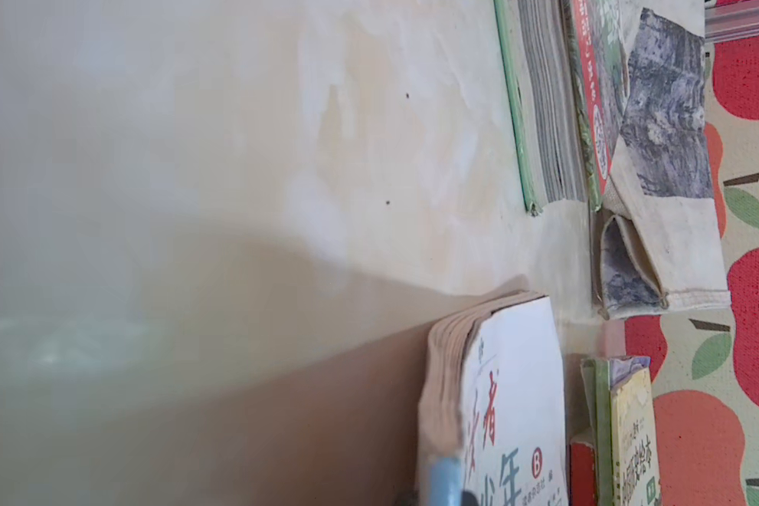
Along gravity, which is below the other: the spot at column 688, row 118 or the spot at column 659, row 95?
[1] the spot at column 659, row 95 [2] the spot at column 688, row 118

1

